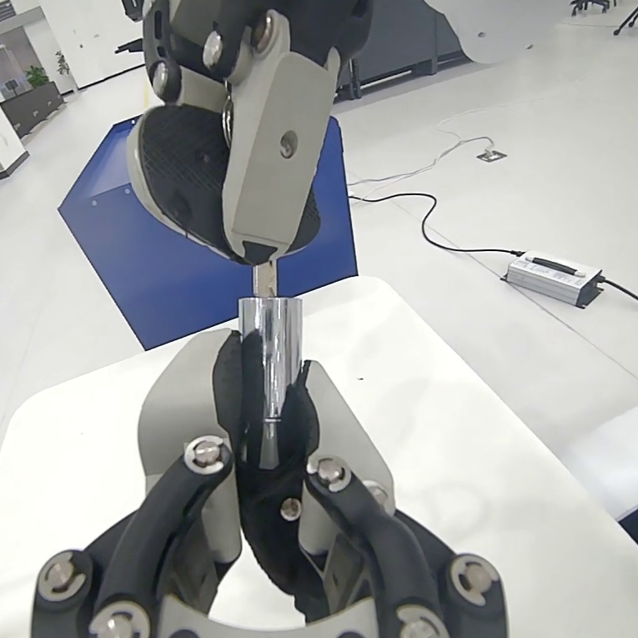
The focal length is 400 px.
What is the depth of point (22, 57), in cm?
533.4
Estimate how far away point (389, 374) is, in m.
0.466
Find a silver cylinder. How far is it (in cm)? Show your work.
Location: (273, 318)
Endpoints: (271, 297), (271, 468)
Size in the image = 468 − 297 = 171 px
Physical size ≈ 4.8 cm
Distance from the camera = focal length × physical size / size in the image = 400 × 4.8 / 171 = 11.2 cm
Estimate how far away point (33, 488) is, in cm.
48.0
